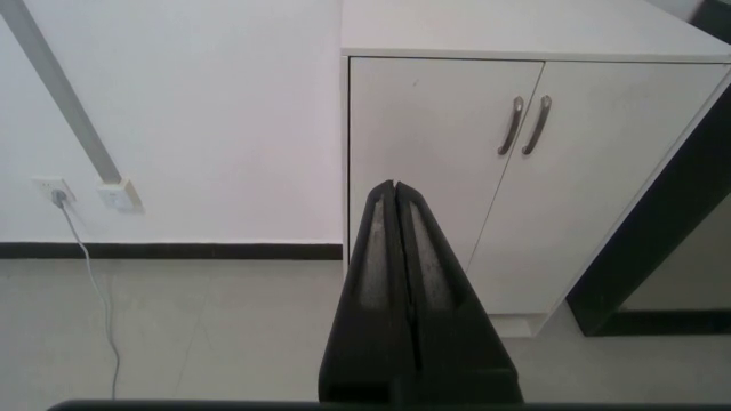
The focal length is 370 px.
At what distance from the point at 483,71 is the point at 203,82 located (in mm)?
548

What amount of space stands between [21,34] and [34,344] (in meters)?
0.746

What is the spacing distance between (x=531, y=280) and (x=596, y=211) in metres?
0.217

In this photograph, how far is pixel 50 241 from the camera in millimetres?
1059

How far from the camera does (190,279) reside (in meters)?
1.067

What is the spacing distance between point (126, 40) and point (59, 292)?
0.761 meters

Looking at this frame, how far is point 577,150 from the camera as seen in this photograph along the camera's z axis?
0.551m

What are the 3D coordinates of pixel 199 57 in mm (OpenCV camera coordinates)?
(-311, -287, 703)

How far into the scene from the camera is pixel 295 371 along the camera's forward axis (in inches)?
36.19

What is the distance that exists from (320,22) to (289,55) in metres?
0.086

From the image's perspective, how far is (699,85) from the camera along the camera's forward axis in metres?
0.487

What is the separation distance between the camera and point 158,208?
3.194 ft

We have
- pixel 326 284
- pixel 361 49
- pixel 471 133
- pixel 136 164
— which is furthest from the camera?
pixel 326 284

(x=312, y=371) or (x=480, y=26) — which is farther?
(x=312, y=371)

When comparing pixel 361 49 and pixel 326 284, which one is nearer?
pixel 361 49

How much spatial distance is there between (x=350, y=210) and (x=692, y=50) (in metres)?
0.495

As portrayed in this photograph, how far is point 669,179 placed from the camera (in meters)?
0.731

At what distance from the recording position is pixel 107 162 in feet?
2.819

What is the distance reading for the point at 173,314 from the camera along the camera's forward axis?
1.001 meters

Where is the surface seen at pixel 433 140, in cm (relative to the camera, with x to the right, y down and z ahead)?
(9.6, -9.6, 52.2)

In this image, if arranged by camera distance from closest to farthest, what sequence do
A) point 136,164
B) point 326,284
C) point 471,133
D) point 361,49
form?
point 361,49 < point 471,133 < point 136,164 < point 326,284

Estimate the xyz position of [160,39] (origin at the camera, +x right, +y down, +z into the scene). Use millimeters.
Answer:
(-371, -310, 678)

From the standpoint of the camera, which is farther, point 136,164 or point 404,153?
point 136,164
